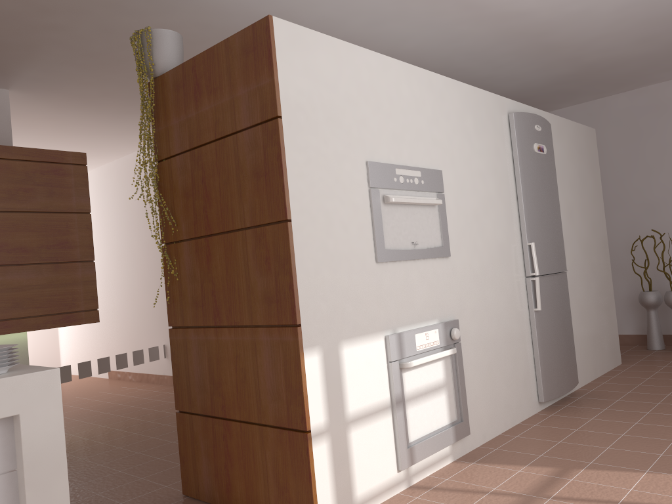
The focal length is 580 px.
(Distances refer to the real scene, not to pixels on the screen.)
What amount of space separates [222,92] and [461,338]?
171 cm

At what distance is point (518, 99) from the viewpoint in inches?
223

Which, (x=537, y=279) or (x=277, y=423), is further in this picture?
(x=537, y=279)

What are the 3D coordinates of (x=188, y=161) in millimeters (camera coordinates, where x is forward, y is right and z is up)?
(2641, -672, 412)

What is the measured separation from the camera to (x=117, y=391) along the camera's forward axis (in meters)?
5.92

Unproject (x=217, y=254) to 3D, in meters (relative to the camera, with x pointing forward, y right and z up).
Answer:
(2.52, -0.51, -0.01)

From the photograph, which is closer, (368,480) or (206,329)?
(368,480)

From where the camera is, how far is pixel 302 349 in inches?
86.8

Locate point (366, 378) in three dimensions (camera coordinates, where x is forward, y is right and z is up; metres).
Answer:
(2.46, 0.13, -0.53)

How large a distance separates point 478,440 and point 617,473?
0.72 m

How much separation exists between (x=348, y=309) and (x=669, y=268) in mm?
4424

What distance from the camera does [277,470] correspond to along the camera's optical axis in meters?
2.31

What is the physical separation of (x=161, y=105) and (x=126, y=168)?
13.0 ft

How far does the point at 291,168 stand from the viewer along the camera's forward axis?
7.39 ft

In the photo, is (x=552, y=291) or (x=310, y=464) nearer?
(x=310, y=464)

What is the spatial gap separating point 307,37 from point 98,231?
533cm

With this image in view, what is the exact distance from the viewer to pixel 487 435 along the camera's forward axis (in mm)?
3151

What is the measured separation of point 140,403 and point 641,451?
4.01 metres

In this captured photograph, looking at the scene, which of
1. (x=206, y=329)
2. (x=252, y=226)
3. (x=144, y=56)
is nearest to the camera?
(x=252, y=226)

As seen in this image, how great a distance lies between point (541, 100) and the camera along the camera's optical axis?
5.76m

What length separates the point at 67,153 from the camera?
402cm

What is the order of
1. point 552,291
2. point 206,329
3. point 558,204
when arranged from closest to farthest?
point 206,329, point 552,291, point 558,204

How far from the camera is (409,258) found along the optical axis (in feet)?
9.03
